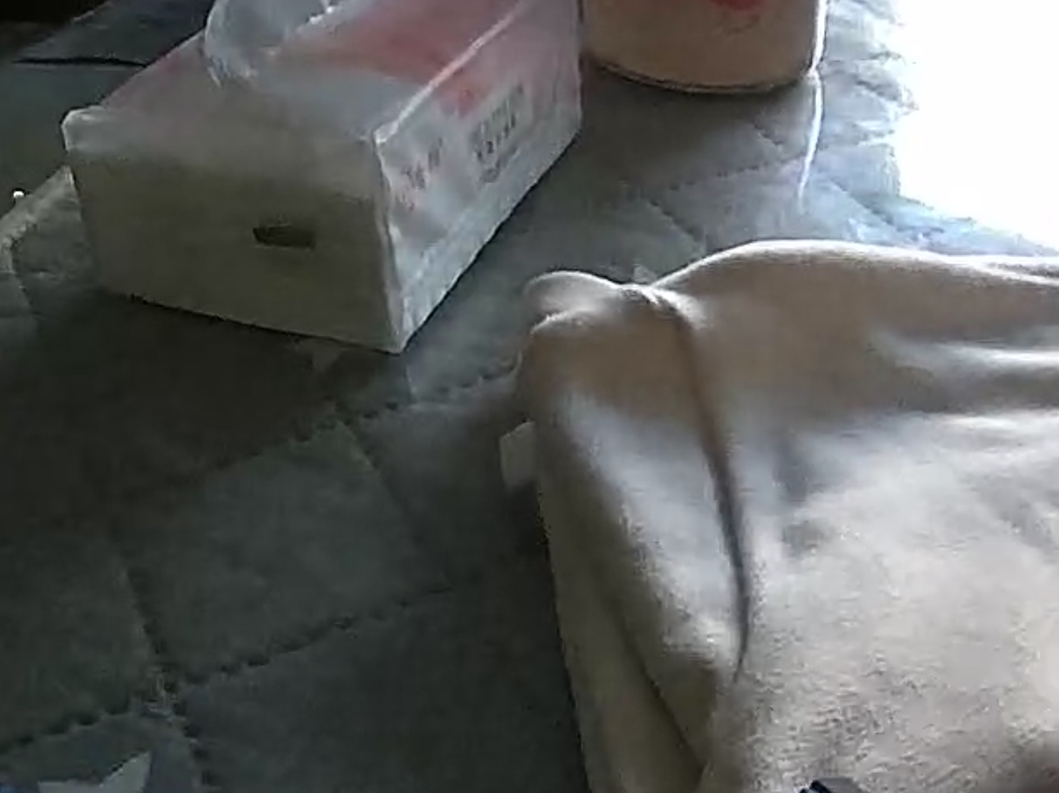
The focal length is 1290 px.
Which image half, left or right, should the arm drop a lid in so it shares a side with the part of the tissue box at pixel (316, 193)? left
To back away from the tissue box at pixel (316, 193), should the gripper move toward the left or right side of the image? right
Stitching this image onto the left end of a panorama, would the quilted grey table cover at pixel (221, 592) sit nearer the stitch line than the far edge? no
